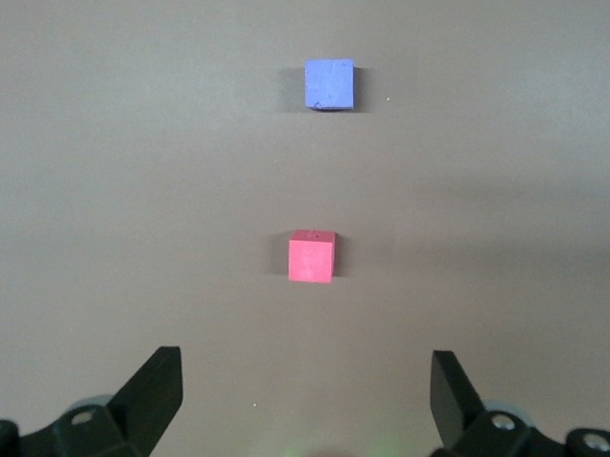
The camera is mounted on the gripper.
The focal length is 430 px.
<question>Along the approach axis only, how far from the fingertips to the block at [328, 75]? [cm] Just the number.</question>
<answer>39.0</answer>
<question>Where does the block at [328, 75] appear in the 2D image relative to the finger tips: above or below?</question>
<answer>above</answer>
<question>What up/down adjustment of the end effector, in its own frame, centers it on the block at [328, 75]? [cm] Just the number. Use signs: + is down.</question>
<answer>-20.4</answer>
